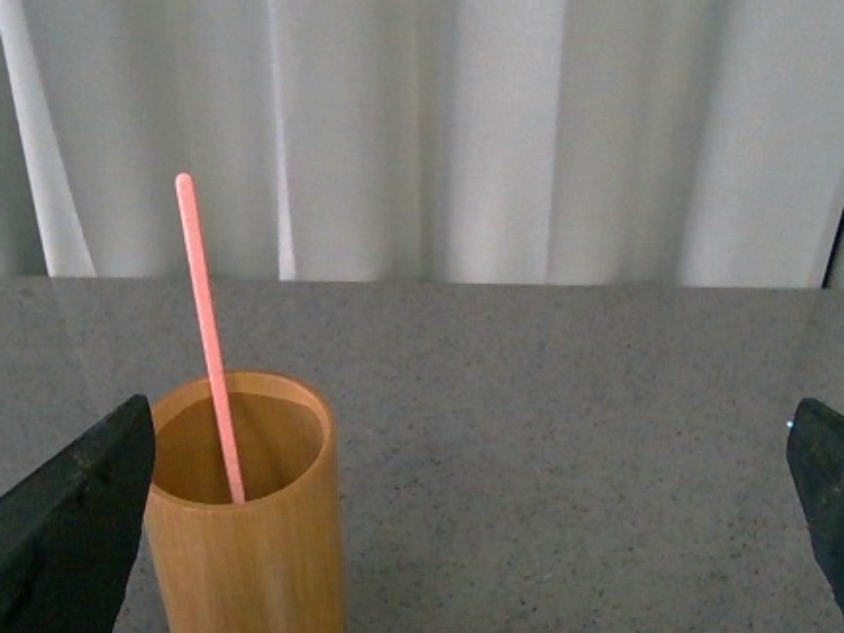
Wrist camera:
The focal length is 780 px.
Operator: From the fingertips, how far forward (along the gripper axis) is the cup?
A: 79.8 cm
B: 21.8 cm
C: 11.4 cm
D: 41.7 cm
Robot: C
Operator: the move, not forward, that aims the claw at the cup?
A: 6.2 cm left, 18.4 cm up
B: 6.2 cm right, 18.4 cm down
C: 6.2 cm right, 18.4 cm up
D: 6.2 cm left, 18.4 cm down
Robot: D
